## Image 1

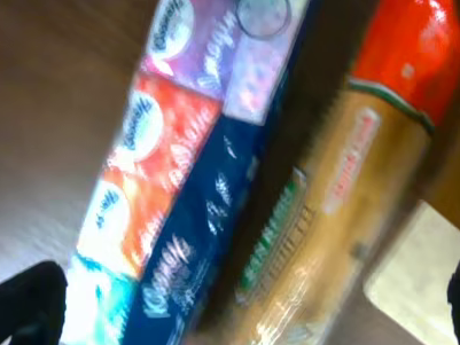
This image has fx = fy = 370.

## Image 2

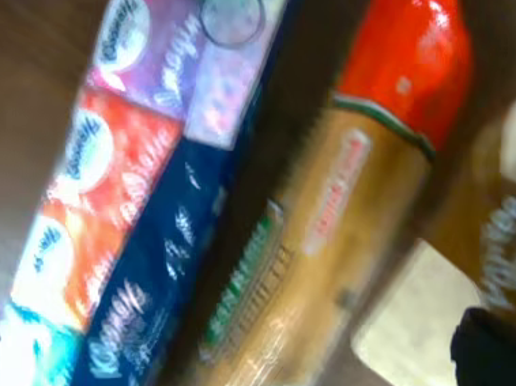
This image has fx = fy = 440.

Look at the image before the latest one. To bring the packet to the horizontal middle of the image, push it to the left.
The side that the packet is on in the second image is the right.
